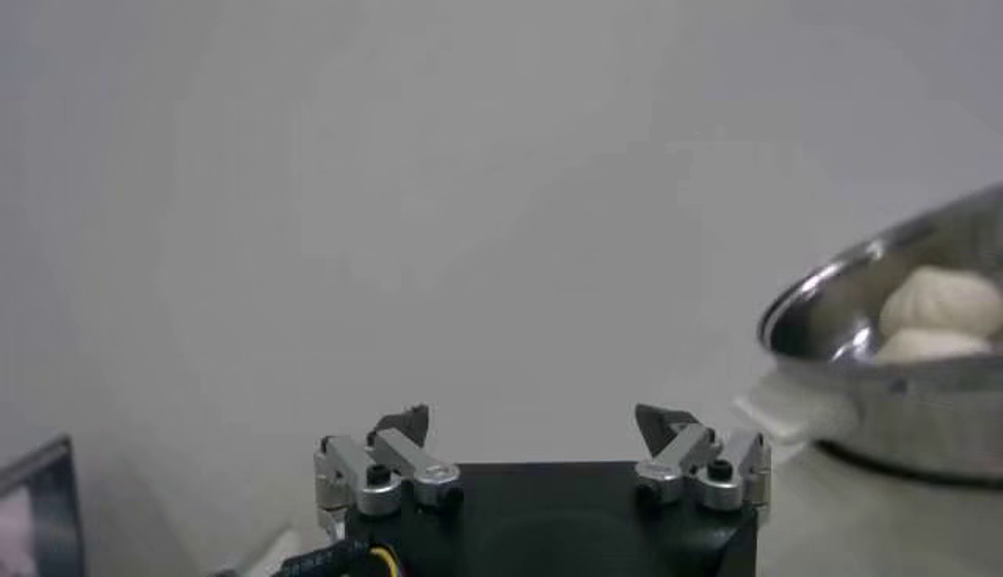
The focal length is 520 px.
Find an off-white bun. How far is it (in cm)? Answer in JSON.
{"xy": [945, 300], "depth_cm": 37.6}
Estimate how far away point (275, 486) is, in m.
0.71
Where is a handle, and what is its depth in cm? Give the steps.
Location: (803, 413)
Edges: (743, 394), (846, 432)
Apparent size = √((846 - 743)² + (432 - 394)²) = 110 px
Real size ≈ 7.2 cm
Depth = focal length × real size / apparent size = 520 × 7.2 / 110 = 34.0 cm
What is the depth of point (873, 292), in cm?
45.0
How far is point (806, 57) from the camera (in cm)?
62.1
